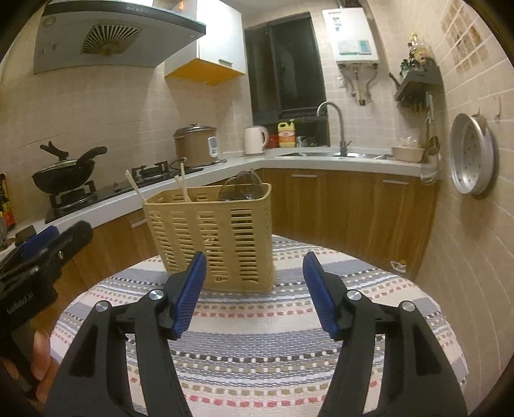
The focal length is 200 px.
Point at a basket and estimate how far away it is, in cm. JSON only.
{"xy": [212, 237], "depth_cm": 25.2}
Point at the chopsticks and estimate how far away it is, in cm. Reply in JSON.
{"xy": [183, 183], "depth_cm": 30.7}
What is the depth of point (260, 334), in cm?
20.8
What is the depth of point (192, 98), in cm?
133.4
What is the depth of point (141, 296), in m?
0.272
